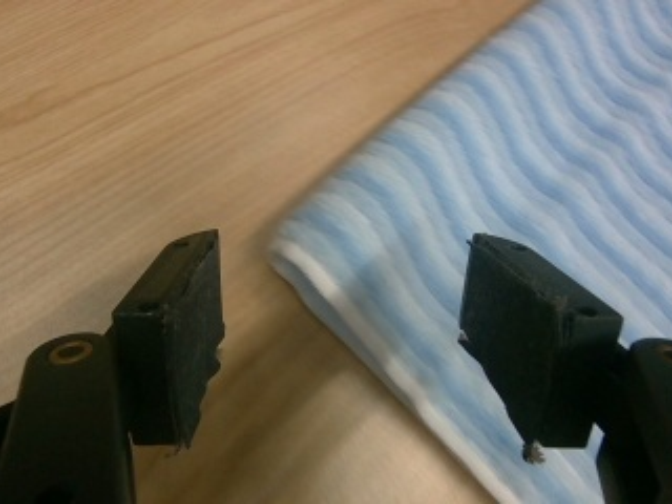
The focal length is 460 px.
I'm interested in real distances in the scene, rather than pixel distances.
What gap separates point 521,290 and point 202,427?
0.292 feet

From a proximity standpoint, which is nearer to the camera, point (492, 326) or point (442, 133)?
point (492, 326)

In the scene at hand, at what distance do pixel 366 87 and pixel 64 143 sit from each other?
10.4cm

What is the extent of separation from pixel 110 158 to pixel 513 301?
121 mm

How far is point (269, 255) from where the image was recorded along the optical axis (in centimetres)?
13.9

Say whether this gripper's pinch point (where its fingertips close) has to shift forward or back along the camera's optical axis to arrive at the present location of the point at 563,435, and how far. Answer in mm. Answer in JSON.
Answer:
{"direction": "back", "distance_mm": 35}

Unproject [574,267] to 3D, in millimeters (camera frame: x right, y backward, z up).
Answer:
(82, -162, -5)

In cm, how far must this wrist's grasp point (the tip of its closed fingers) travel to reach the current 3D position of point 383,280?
3.0

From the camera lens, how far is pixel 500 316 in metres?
0.090

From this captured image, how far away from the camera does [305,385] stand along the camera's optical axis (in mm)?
132

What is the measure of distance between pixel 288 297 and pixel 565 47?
0.158 meters

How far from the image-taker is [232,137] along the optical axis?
0.149 meters

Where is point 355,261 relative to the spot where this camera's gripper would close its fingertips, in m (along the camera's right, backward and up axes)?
(0.005, -0.025, 0.005)

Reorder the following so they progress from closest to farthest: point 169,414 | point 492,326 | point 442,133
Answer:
point 169,414, point 492,326, point 442,133

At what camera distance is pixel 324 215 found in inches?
5.51

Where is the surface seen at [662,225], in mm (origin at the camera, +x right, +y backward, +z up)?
(121, -178, 10)

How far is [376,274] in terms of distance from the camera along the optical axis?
14.0cm

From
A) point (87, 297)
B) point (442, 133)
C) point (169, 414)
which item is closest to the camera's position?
point (169, 414)

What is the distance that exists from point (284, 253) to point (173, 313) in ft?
0.215

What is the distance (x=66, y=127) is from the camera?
137 mm

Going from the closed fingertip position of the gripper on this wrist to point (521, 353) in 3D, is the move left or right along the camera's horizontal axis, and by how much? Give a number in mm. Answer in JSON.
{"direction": "right", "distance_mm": 32}

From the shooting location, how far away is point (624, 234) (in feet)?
0.564

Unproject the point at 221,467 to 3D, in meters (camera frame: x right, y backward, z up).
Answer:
(-0.031, -0.120, -0.058)

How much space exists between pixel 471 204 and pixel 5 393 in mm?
148

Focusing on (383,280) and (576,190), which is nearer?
(383,280)

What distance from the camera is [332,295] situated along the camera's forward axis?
13.4 centimetres

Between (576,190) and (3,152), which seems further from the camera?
(576,190)
